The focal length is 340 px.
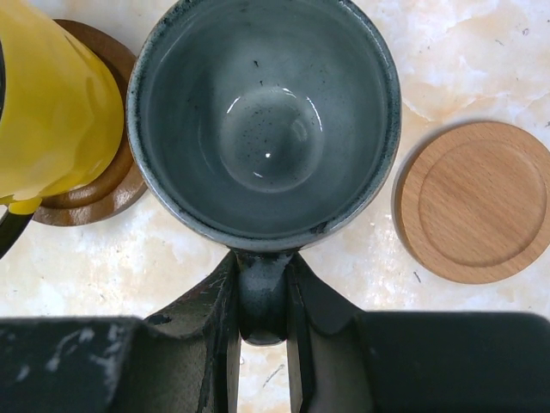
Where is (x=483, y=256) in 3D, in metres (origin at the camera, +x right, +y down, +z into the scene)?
(0.116, 0.026, 0.186)

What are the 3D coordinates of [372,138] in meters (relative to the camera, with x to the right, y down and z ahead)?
(0.030, -0.022, 0.102)

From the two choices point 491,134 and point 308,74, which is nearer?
point 308,74

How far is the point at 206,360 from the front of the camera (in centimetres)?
6.6

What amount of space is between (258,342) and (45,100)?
0.367 feet

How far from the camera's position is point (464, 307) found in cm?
19.6

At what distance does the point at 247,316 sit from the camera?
0.12 metres

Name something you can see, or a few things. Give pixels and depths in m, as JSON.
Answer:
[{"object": "dark grey-green cup", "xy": [262, 121], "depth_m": 0.122}, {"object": "yellow cup", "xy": [51, 104], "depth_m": 0.118}]

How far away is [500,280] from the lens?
0.613 ft

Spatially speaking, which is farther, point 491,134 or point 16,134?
point 491,134

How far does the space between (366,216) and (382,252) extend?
0.076 ft

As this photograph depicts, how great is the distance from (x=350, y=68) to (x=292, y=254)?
2.56 inches

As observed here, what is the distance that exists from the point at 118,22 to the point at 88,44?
0.02 m

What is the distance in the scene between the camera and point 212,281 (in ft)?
0.34

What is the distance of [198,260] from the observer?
0.20 metres

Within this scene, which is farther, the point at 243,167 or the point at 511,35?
the point at 511,35

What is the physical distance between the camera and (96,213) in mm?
184

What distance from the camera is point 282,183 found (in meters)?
0.12
